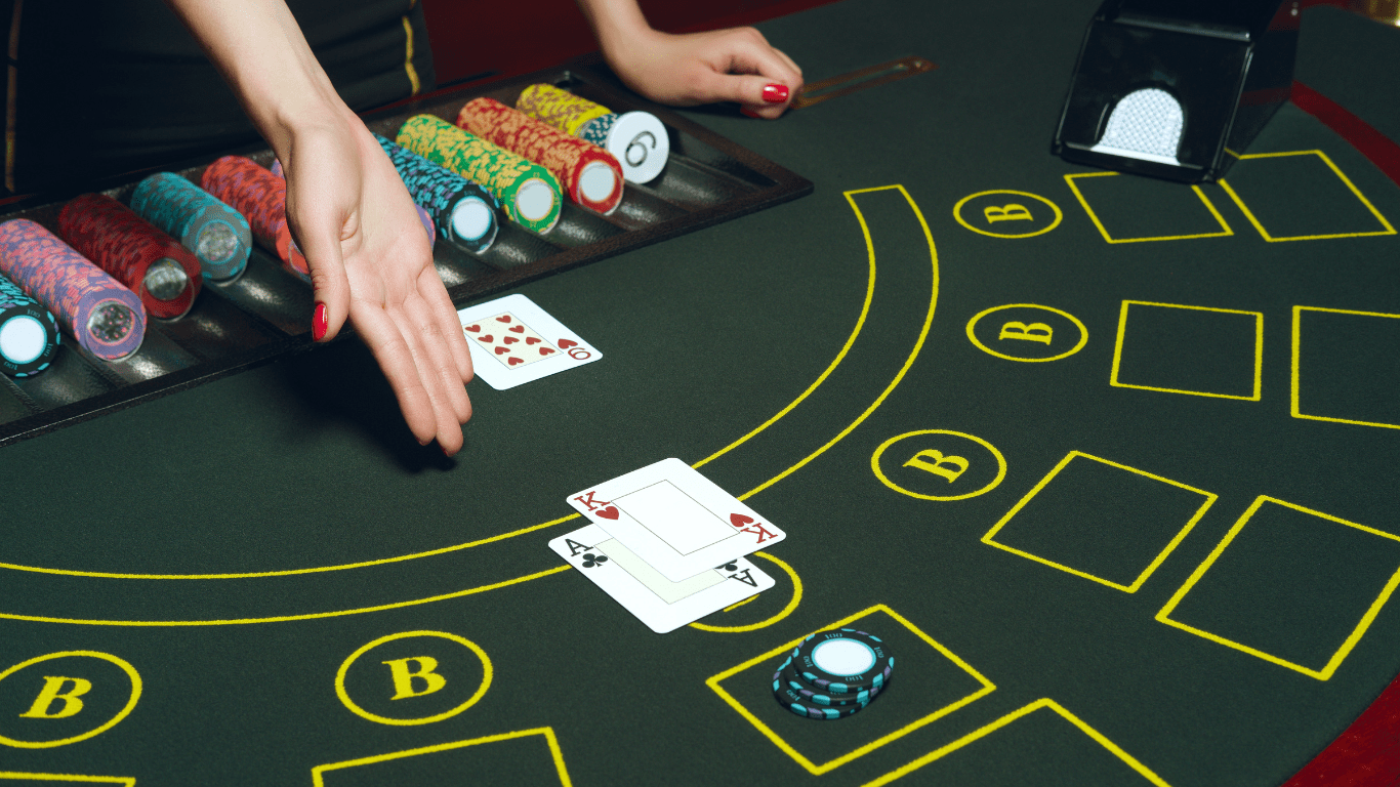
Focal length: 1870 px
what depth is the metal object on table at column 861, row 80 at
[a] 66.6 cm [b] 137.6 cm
b
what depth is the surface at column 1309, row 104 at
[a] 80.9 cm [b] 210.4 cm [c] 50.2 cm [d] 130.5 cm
d
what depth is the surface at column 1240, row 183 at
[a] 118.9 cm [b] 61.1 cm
a
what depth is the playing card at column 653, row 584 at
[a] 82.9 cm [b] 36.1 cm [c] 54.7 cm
a
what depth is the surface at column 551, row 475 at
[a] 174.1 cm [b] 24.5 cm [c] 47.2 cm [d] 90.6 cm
d
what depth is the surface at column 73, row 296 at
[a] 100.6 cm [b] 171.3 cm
a
